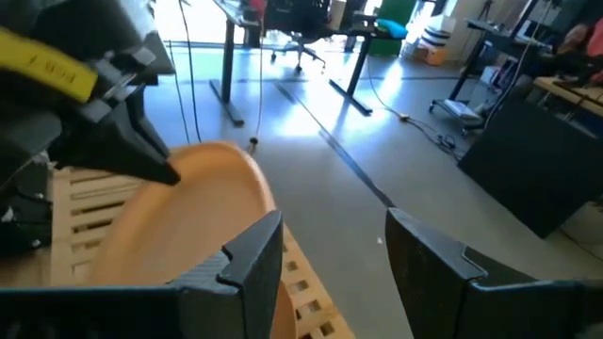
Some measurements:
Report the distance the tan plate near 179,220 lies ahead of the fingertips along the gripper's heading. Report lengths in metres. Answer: roughly 0.106 metres
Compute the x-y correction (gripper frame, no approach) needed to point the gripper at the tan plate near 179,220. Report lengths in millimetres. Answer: 107 millimetres to the left and 62 millimetres down
